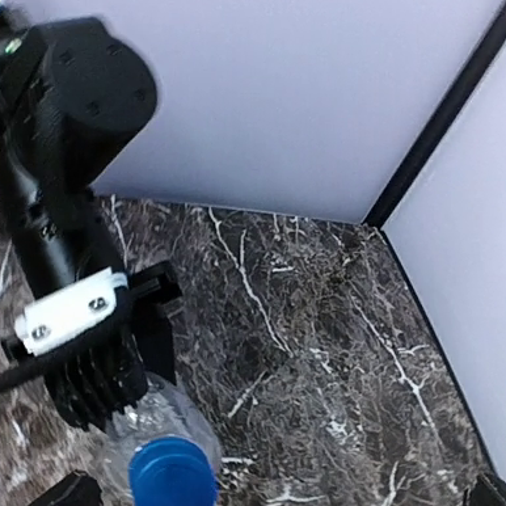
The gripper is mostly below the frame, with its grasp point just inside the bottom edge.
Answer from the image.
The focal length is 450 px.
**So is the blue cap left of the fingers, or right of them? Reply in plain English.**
Horizontally, the blue cap is offset from the gripper to the left.

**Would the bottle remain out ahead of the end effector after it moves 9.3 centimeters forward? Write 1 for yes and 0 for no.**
0

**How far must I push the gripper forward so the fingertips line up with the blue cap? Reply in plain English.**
To be level with the blue cap, the gripper must still advance 3 centimeters.

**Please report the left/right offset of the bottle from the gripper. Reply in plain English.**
The arm's lateral step to align the jaws with the bottle is 4 centimeters to the left.

